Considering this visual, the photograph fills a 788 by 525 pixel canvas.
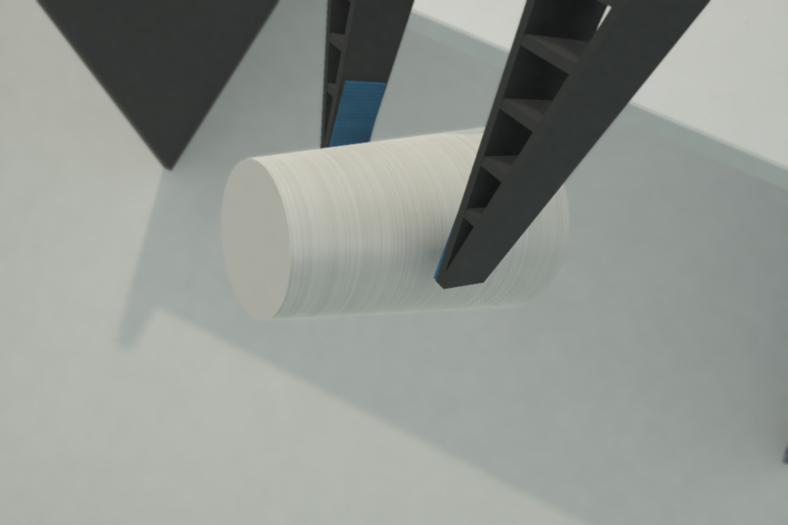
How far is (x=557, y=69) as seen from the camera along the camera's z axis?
0.18m

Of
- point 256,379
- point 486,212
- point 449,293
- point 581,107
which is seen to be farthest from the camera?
point 256,379

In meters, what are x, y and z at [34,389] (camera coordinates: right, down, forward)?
(-0.699, 0.247, 1.366)

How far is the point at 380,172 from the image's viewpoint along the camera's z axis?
21.4cm

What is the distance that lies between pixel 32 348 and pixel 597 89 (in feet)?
4.78

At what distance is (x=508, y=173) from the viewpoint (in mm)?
180

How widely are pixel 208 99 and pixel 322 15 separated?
0.34 m

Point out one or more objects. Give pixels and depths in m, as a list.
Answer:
- cup (370, 231): 0.206 m

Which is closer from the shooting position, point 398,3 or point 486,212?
point 486,212

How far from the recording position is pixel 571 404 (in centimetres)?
135.7

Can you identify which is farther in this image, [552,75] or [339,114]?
[339,114]

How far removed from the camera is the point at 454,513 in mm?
1301

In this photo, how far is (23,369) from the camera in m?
1.38

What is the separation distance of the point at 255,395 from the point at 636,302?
780 mm

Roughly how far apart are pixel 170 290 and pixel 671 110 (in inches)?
43.34

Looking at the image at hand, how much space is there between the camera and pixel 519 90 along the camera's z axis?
179 millimetres

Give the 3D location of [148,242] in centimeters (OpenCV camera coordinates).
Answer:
(-50.7, -4.2, 145.1)

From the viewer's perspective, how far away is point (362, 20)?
0.760 ft
